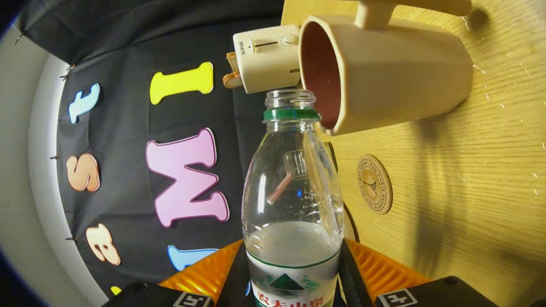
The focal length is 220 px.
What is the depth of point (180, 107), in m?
0.727
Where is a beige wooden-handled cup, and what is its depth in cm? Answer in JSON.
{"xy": [386, 71], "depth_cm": 9.8}
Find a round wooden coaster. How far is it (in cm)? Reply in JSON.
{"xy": [374, 181], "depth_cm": 31.3}
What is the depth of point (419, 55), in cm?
9.7
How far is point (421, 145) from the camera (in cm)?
20.1
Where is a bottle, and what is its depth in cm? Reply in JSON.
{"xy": [293, 199], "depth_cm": 10.8}
